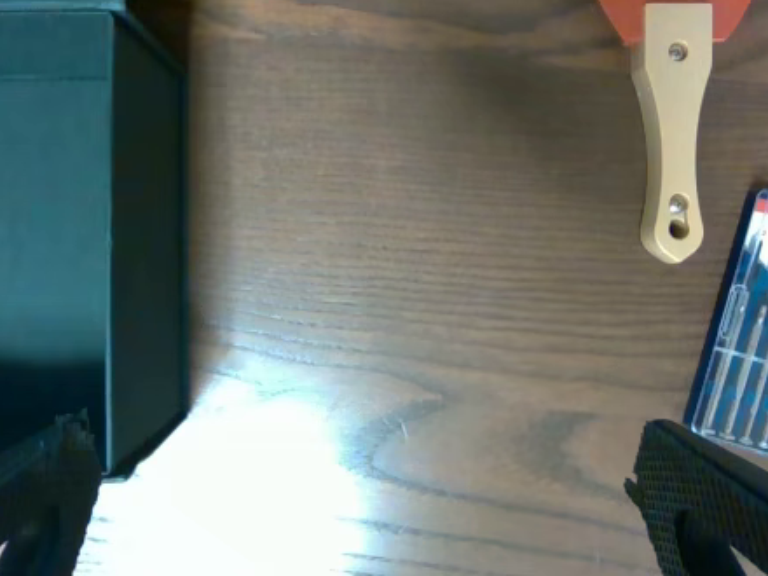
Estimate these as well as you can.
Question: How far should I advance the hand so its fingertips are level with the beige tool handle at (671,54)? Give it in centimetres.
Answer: 22.4 cm

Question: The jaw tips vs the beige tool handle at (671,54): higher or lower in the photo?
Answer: lower

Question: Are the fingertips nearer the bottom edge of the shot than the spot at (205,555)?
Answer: no

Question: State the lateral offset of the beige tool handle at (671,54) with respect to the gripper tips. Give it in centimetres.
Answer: 15.2 cm right

